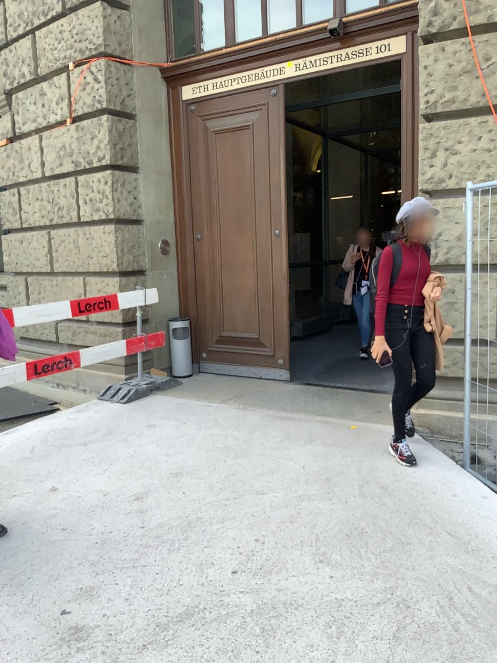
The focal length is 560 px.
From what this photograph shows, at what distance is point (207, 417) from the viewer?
4.50 metres

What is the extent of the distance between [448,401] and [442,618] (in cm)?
209

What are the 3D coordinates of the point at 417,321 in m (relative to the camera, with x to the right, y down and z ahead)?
(1.05, -0.05, 3.47)

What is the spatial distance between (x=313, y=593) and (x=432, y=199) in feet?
8.71

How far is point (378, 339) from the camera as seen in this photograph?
341cm

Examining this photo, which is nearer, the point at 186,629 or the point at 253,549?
the point at 186,629

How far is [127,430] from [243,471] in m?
1.20

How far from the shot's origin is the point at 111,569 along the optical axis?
2.52 meters

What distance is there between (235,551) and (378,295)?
68.6 inches

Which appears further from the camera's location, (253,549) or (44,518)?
(44,518)

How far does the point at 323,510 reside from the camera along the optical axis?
9.73 feet

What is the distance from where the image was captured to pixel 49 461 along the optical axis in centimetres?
375

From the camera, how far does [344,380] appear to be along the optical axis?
4977 mm

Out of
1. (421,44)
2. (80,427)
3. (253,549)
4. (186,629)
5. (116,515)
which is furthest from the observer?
(80,427)

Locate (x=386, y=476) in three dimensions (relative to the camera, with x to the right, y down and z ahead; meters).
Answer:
(0.81, 0.88, 3.32)

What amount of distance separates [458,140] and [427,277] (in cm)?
100

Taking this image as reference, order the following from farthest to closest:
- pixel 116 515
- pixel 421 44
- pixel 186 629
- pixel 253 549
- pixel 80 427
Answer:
pixel 80 427, pixel 421 44, pixel 116 515, pixel 253 549, pixel 186 629

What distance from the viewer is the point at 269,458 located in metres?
3.66

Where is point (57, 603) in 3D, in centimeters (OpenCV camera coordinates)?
(-80, 114, 230)

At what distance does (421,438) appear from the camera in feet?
12.6

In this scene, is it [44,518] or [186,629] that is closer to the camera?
[186,629]

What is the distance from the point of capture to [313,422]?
428 cm

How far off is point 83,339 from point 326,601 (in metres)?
3.43
